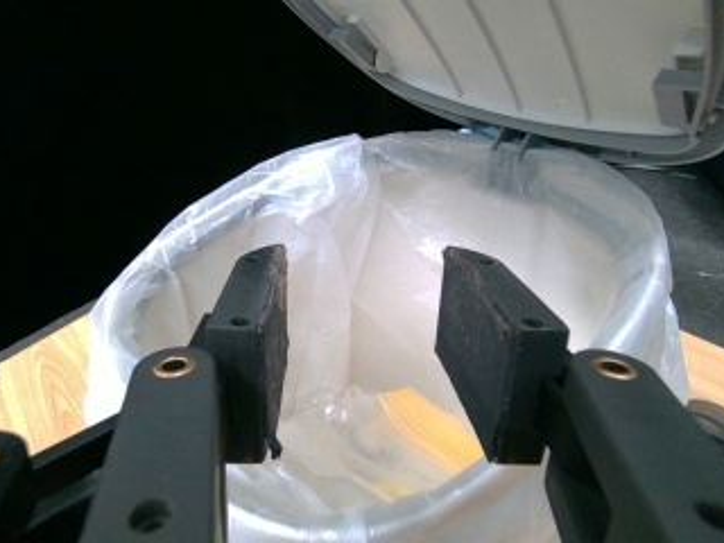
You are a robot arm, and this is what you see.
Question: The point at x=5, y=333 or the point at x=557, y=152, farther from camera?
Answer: The point at x=5, y=333

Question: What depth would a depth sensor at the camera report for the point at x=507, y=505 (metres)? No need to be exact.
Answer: 0.14 meters

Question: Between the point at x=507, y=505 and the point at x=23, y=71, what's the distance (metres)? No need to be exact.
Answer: 0.98 meters

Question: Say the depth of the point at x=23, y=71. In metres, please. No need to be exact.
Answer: 0.78 meters

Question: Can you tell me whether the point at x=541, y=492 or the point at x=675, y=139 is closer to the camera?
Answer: The point at x=541, y=492

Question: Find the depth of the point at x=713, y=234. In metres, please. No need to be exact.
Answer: 1.51 meters

